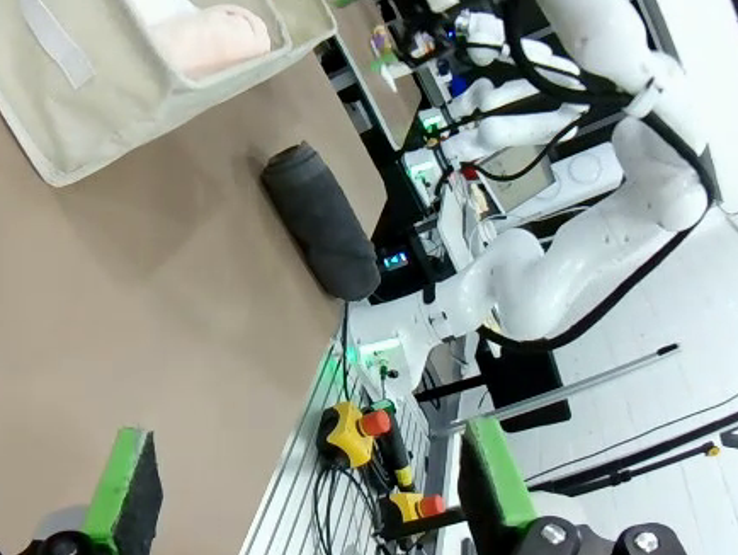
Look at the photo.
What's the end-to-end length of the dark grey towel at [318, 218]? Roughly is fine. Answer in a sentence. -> It's 0.21 m long.
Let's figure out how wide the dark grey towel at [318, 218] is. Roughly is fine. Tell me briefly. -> Something like 0.08 m.
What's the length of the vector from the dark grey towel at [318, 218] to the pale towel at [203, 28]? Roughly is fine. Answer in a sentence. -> It's about 0.30 m.
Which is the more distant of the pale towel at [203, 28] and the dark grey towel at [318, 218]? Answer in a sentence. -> The dark grey towel is the more distant one.
